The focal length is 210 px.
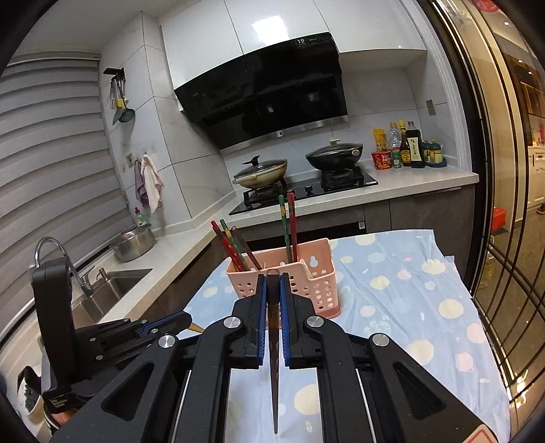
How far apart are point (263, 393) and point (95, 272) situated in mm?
1006

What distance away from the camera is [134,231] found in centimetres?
101.4

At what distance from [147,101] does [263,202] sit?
0.86 metres

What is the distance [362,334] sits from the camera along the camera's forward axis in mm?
311

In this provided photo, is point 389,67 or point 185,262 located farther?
point 389,67

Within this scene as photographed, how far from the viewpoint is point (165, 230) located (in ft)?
3.58

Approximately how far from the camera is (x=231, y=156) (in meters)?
1.43

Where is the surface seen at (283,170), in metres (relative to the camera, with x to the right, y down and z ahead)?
(0.051, -0.319, 1.127)

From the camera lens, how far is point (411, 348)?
0.24m

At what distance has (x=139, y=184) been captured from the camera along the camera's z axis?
3.110ft

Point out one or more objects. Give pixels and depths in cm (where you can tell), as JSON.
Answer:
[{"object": "pink perforated utensil basket", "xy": [307, 283], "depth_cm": 34.3}, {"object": "dark brown chopstick", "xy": [273, 358]}, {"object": "steel sink", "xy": [112, 283], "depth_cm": 76.2}]

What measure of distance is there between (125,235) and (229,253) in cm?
95.4

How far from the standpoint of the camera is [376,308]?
35.2 centimetres

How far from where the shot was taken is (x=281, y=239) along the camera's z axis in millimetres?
970

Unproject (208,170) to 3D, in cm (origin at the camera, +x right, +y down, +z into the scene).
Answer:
(-41.0, -36.5, 124.5)

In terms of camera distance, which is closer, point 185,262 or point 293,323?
point 293,323

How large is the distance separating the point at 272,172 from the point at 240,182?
189 mm
